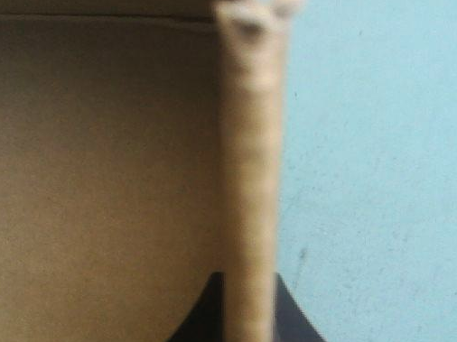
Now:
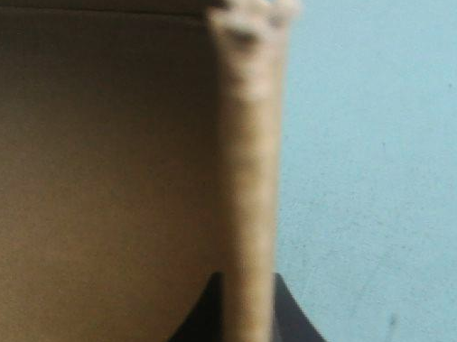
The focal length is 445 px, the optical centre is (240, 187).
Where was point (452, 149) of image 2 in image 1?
[357, 95]
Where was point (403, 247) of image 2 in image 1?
[312, 188]
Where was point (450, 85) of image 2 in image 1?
[353, 36]
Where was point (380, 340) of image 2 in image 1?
[293, 272]
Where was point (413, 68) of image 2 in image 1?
[317, 23]
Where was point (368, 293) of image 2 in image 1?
[281, 232]
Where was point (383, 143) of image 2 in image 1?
[291, 95]
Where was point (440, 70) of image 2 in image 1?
[343, 23]
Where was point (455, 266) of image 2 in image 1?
[361, 201]
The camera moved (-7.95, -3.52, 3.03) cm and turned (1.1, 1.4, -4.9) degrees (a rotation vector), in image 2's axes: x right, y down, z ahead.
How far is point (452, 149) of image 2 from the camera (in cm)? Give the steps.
Match in image 1: (357, 95)
Lens distortion: small
With the camera's turn undone = (357, 95) rotated by (-1.1, -1.4, 4.9) degrees = (352, 114)
Shift in x = 352 - 452 = -100 px
Pixels from centre = 352 - 240 = 112 px
Depth = (focal length · move right - pixels from centre · move ahead) / shift = (445 · (-7.95) - 112 · 3.03) / (-100) = (-3537.75 - 339.36) / (-100) = -3877.11 / (-100) = 38.8 cm
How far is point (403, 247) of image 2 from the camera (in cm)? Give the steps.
Match in image 1: (312, 188)
Lens distortion: small
With the camera's turn undone = (312, 188) rotated by (-1.1, -1.4, 4.9) degrees = (300, 202)
Shift in x = 300 - 403 = -103 px
Pixels from centre = 300 - 240 = 60 px
Depth = (focal length · move right - pixels from centre · move ahead) / shift = (445 · (-7.95) - 60 · 3.03) / (-103) = (-3537.75 - 181.8) / (-103) = -3719.55 / (-103) = 36.1 cm
